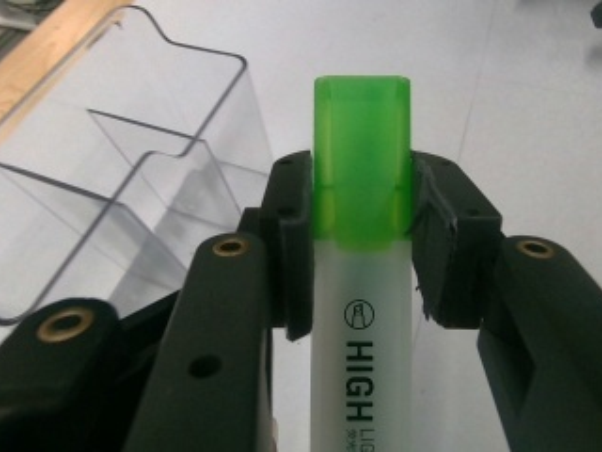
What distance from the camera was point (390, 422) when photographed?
0.094m

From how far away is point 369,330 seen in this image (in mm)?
94

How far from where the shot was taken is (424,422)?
0.571 feet

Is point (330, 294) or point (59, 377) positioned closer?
point (59, 377)

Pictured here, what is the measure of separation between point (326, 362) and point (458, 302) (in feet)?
0.108

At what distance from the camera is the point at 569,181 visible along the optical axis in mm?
222

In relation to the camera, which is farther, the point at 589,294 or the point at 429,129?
the point at 429,129

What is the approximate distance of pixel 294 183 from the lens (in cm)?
9.2

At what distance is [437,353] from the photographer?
0.187 metres

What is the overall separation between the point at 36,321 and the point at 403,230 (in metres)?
0.074

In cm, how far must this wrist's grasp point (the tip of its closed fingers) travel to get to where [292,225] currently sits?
3.3

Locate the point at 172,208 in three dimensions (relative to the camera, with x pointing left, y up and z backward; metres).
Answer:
(0.050, 0.007, -0.163)

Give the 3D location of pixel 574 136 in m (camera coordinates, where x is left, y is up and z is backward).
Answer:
(-0.169, 0.055, -0.238)

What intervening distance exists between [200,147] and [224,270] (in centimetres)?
10.4

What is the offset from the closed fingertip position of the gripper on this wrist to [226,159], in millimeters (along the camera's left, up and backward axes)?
(47, 26, -82)

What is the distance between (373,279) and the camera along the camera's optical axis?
3.74 inches

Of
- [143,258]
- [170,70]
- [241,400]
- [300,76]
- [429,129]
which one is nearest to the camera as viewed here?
[241,400]

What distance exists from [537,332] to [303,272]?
0.138ft

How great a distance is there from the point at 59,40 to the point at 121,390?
43.3cm

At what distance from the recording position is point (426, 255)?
0.296 feet

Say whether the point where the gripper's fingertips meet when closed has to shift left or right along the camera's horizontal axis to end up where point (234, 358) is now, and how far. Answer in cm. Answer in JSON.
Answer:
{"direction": "left", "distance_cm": 2.2}

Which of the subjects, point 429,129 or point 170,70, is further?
point 429,129

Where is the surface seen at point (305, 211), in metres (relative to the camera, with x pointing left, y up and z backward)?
(-0.001, 0.003, -0.081)

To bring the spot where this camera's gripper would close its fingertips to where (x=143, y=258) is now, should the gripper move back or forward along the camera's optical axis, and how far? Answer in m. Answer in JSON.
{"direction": "forward", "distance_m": 0.050}

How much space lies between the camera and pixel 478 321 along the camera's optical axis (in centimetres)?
8.3

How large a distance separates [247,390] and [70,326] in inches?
1.30

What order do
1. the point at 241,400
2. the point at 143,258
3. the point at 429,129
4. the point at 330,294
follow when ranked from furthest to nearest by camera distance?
the point at 429,129, the point at 143,258, the point at 330,294, the point at 241,400
